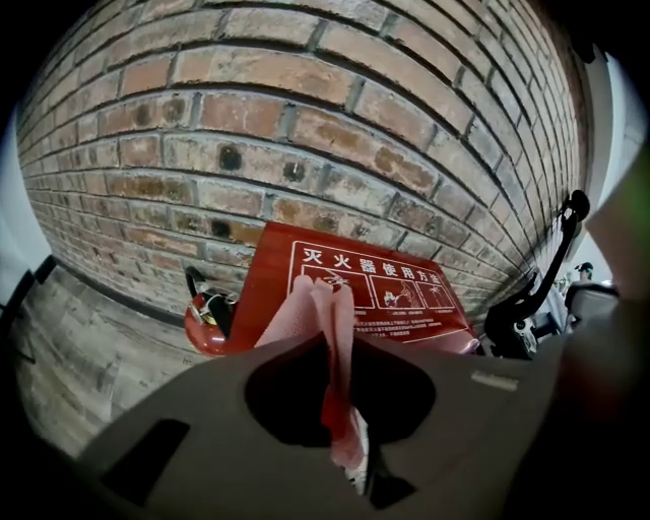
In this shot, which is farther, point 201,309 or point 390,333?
point 201,309

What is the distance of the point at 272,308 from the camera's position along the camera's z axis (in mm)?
126

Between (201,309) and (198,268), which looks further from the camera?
(198,268)

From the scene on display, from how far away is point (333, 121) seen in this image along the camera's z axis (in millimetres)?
148

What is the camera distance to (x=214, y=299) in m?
0.171

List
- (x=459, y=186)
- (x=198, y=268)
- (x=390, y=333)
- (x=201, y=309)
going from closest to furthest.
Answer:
(x=390, y=333)
(x=201, y=309)
(x=459, y=186)
(x=198, y=268)

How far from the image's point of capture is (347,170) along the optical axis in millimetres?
190

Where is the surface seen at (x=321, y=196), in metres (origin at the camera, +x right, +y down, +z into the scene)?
(-0.009, -0.089, 0.212)

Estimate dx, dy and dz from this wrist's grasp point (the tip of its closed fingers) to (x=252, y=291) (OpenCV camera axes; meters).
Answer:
(-0.076, -0.023, 0.019)

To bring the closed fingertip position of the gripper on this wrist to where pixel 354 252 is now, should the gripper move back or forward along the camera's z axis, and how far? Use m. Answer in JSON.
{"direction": "forward", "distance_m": 0.107}

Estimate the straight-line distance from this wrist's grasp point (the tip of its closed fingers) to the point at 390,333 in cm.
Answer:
7.5

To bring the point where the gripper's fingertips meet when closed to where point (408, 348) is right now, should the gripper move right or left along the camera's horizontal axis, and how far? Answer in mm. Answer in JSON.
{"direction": "right", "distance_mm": 32}

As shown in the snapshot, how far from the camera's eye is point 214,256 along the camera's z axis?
262 mm

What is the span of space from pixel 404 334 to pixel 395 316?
23 millimetres

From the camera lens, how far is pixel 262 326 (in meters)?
0.113

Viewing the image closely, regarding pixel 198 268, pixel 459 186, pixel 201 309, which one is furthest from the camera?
pixel 198 268

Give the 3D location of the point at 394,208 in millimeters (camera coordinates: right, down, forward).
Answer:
(110, -82, 236)

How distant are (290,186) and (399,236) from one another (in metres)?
0.211

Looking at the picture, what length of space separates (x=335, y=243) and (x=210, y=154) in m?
0.212

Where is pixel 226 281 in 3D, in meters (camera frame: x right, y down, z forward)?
(-0.231, 0.055, 0.313)

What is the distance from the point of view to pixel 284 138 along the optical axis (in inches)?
6.14

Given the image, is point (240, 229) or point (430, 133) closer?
point (430, 133)

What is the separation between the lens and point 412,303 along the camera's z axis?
188mm

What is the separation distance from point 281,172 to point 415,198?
0.211 meters

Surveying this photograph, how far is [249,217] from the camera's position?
0.220 m

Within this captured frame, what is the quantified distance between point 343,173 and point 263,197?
0.118 m

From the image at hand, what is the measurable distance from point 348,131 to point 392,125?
0.059 meters
